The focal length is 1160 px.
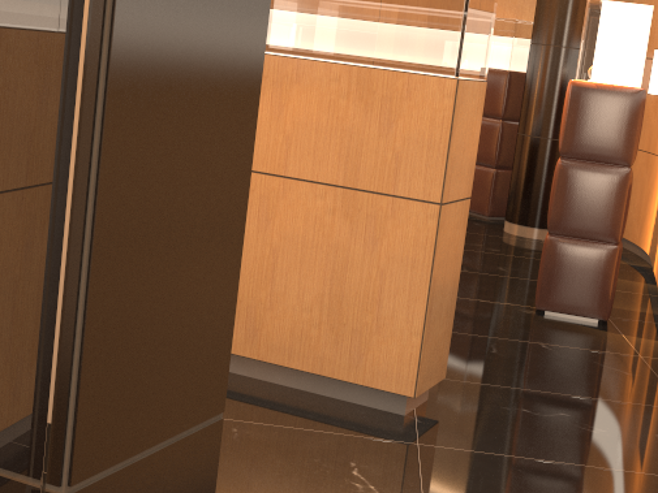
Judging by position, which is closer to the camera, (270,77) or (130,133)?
(130,133)

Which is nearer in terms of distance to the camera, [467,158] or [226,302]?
[226,302]

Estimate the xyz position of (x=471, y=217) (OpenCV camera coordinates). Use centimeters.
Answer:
(142, -29, 1155)

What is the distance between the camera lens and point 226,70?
161 cm

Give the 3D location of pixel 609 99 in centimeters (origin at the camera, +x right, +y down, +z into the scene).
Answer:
(171, -90, 702)

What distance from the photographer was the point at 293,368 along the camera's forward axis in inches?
200

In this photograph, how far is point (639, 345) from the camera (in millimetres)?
6823

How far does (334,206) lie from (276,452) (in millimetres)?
1128

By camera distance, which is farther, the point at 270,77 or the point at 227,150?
the point at 270,77

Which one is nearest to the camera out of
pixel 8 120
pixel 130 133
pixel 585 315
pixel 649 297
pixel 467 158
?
pixel 8 120

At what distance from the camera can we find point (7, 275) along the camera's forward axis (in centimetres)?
126

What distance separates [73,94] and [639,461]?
388cm

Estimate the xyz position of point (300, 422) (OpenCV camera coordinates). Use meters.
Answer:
(-0.12, 0.71, 4.71)

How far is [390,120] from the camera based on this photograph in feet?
15.7

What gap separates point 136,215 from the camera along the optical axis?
1.46 metres

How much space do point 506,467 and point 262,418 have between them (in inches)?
39.1

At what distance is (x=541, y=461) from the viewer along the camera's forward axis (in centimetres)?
459

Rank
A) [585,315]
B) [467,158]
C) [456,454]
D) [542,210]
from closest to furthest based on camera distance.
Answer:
[456,454] → [467,158] → [585,315] → [542,210]

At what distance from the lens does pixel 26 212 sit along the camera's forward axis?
1.27 m

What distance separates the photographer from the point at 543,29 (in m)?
10.4

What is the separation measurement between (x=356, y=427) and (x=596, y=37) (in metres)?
3.42

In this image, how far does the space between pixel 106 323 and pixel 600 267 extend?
19.9ft

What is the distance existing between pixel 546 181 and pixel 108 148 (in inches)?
371
